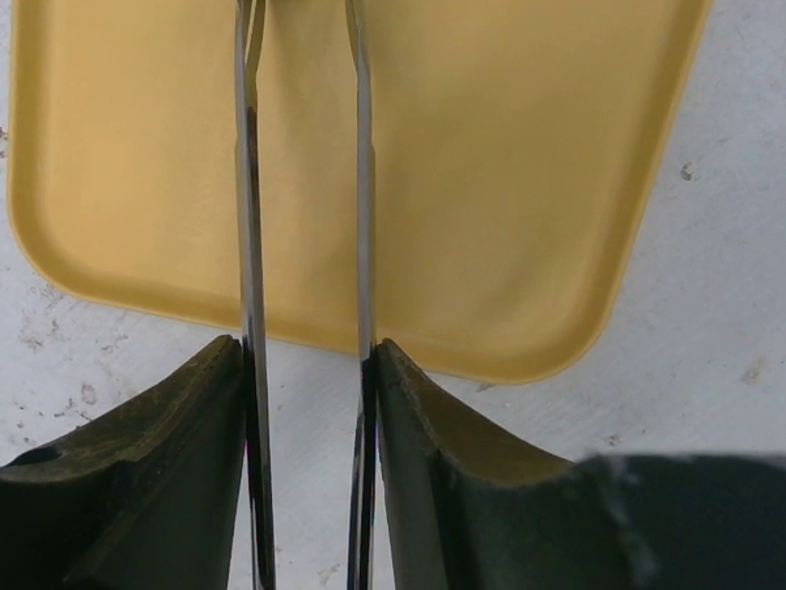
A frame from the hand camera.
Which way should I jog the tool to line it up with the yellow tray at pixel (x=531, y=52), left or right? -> right
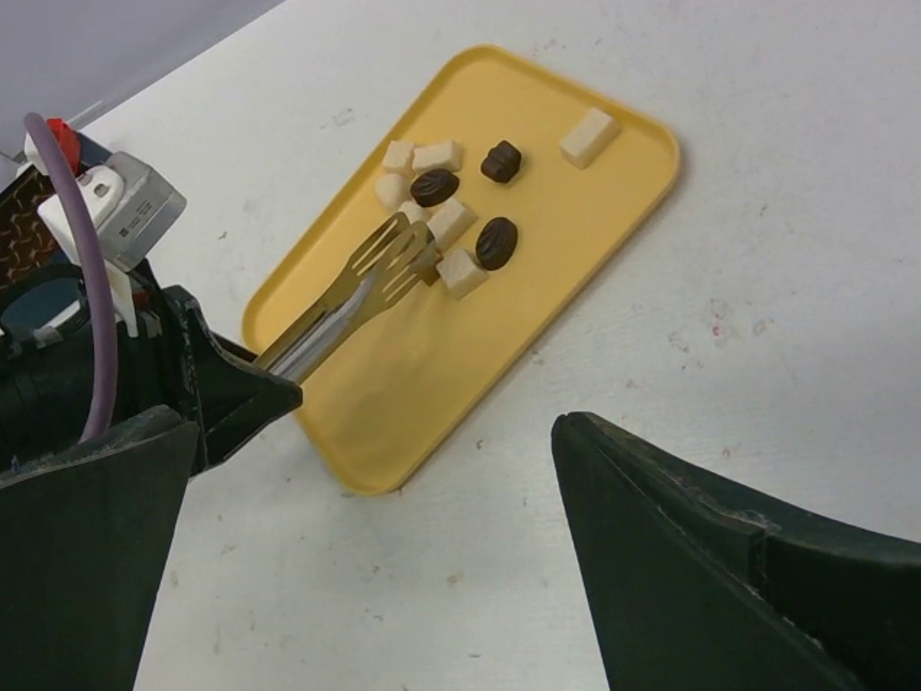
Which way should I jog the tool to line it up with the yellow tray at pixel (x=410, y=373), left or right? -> right
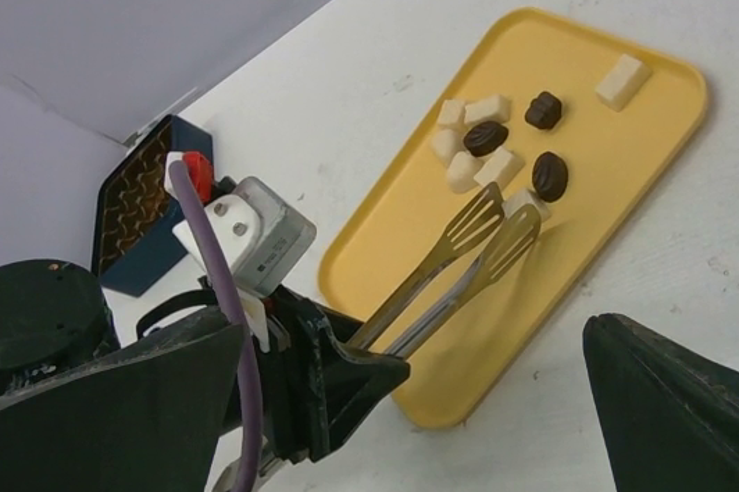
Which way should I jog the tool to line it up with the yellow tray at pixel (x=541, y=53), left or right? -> right
